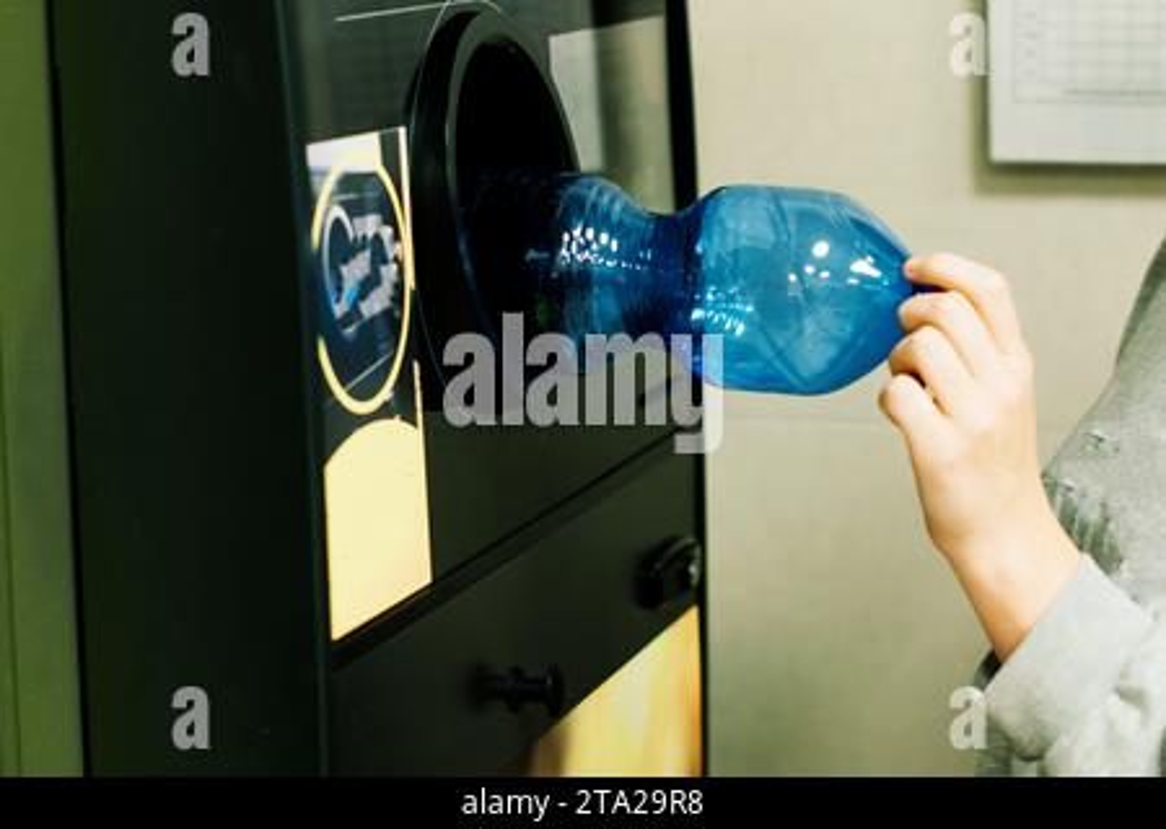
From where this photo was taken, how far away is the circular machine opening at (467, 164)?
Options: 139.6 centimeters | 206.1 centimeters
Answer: 139.6 centimeters
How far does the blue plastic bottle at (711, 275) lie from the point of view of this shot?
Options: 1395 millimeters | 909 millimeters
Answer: 1395 millimeters
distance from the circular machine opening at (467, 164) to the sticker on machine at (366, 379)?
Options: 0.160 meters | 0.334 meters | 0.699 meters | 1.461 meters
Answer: 0.160 meters
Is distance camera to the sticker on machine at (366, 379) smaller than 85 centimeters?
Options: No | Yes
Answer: No
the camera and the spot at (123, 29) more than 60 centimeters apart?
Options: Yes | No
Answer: Yes
